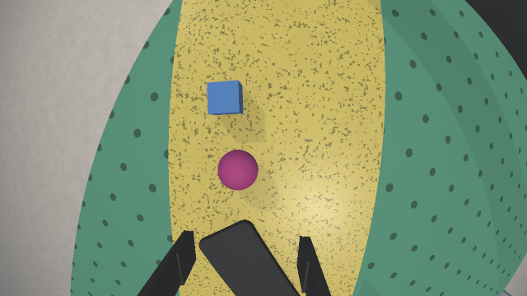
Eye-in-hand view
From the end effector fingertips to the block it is 5 inches.
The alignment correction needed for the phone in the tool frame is 0 inches to the left and 3 inches down.
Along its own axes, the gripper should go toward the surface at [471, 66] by 12 inches to the right and 7 inches up.
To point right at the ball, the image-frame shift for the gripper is up.
